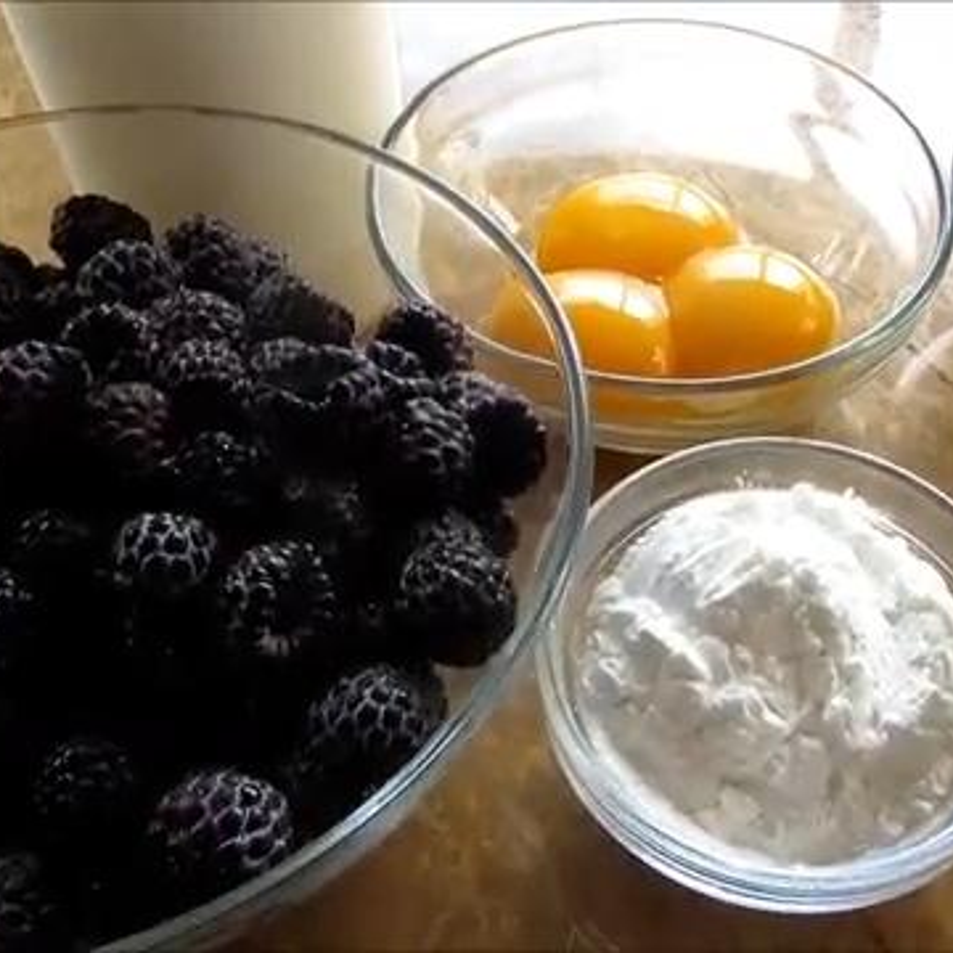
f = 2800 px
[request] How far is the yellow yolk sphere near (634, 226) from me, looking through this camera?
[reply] Around 59.1 centimetres
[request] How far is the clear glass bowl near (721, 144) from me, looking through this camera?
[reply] Around 63.8 centimetres
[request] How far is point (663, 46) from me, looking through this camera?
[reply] Around 63.8 centimetres
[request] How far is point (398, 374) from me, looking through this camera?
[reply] Around 50.2 centimetres
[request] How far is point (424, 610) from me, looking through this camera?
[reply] Around 47.2 centimetres
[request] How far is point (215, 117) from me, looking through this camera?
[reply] Around 54.6 centimetres
